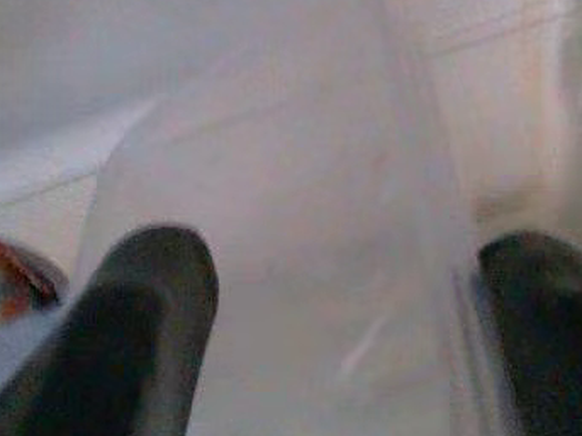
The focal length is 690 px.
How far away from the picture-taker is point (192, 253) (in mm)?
97

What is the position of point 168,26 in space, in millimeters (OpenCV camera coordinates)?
(-46, -72, 254)

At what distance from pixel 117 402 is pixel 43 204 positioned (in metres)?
0.262

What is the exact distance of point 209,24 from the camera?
0.839ft

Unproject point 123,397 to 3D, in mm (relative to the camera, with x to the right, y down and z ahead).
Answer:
(-16, 17, 63)

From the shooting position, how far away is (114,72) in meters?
0.264

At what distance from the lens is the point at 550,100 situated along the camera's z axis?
315 mm

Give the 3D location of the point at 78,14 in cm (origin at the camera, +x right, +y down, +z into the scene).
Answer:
(-7.7, -7.4, 24.7)

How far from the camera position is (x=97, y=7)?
24.5cm

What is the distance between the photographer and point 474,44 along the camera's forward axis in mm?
286

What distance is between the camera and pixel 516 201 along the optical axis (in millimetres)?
359

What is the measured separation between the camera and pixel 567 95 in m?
0.306

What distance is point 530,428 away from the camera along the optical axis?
0.076 metres

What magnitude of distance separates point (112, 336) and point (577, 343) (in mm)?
47
